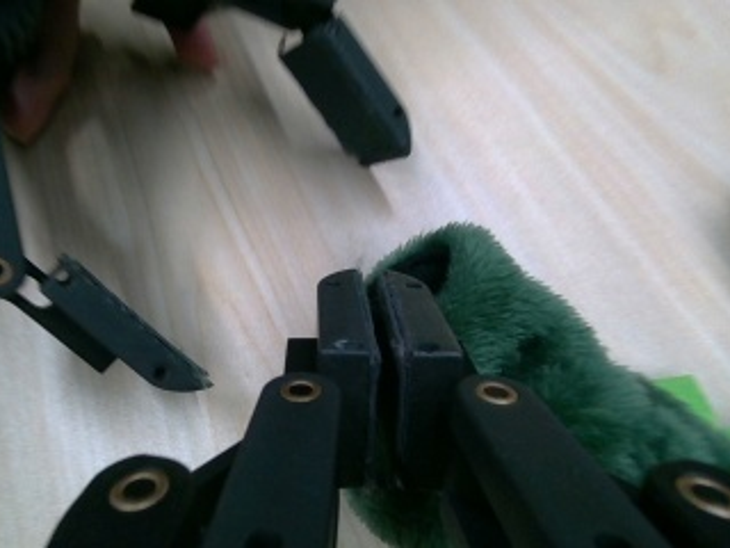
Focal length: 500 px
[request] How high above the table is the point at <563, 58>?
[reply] around 0.0 cm
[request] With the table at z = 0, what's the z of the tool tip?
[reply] around 2.2 cm
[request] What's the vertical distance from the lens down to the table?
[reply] around 12.7 cm
